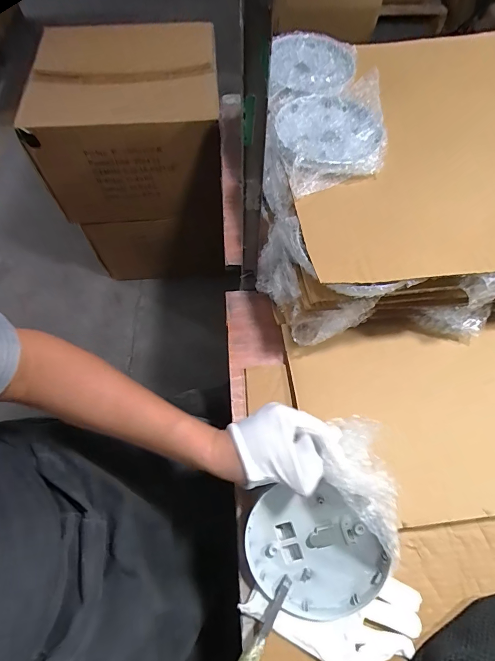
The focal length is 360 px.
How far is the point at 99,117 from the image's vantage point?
1035 mm

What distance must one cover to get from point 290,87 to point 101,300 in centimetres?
101.3

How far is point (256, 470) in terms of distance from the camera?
328 millimetres

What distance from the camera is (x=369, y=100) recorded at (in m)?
0.457

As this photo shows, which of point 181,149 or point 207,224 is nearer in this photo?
point 181,149

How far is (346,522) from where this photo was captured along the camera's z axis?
13.95 inches

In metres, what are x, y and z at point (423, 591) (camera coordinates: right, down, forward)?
(0.177, 0.263, 0.361)

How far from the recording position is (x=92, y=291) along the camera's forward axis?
128.6 centimetres

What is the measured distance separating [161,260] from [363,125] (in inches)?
33.27

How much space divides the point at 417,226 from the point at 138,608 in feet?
1.904

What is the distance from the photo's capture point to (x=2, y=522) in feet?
1.103

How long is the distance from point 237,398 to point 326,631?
24.5 centimetres

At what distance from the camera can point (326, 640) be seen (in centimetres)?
33.6

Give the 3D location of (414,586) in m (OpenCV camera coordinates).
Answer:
(0.168, 0.259, 0.362)

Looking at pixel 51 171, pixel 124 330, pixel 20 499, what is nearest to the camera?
pixel 20 499

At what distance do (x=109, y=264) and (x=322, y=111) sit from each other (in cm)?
93.1

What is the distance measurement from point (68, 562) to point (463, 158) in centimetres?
71.0

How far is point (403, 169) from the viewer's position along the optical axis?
0.444m

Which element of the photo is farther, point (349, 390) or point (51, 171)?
point (51, 171)

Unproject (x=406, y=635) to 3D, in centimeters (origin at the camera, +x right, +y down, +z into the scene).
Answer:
(15.1, 28.8, 33.9)

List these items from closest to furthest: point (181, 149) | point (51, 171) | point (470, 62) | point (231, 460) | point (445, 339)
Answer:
point (231, 460) < point (445, 339) < point (470, 62) < point (181, 149) < point (51, 171)

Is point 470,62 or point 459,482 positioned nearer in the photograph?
point 459,482

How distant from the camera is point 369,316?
43.8 centimetres
